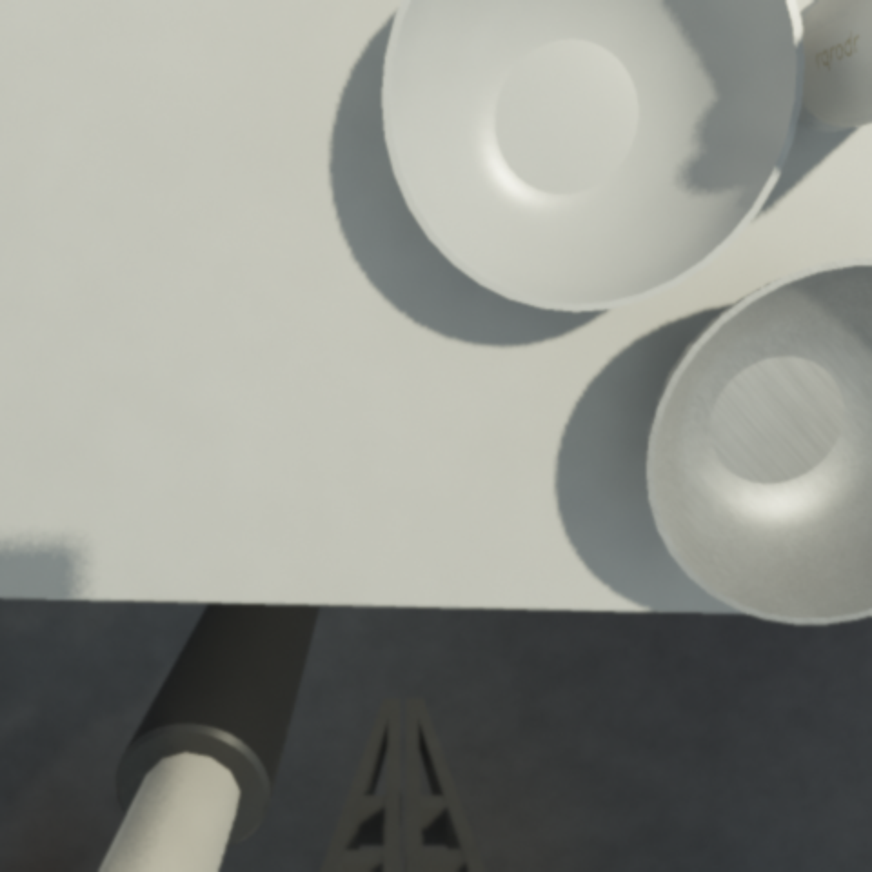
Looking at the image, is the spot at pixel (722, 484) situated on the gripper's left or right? right
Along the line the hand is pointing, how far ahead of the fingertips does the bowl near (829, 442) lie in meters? 0.245 metres
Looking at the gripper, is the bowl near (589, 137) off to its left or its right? right
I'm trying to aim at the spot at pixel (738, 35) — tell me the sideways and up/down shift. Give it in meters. right: 0.137 metres; up: 0.156 metres
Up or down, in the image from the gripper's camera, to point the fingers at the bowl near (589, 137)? up
